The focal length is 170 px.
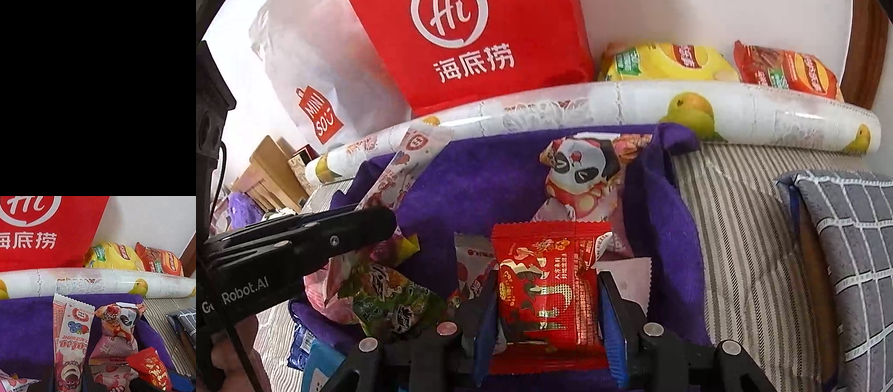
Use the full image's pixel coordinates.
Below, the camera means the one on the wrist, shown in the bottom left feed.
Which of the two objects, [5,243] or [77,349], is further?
[5,243]

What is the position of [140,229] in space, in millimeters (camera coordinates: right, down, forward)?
(123, -183, 438)

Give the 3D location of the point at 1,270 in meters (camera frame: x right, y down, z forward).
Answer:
(-0.144, -0.042, 0.226)

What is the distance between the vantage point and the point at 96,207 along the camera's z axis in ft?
0.726

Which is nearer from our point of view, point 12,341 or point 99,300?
point 12,341

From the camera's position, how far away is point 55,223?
0.705ft

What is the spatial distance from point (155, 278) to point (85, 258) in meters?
0.147

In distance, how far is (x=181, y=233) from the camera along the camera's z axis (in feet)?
1.677

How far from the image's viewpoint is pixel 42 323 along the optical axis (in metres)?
0.218

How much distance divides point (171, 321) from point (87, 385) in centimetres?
30.0

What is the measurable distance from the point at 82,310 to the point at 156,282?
241mm

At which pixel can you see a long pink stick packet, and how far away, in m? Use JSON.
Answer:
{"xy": [70, 355], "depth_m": 0.109}

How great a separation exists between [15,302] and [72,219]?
5.46 inches

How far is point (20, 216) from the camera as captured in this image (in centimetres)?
18.5

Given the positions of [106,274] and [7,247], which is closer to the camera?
[7,247]

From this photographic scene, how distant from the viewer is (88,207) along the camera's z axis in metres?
0.217

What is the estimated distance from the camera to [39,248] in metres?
0.233

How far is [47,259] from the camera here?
0.252m
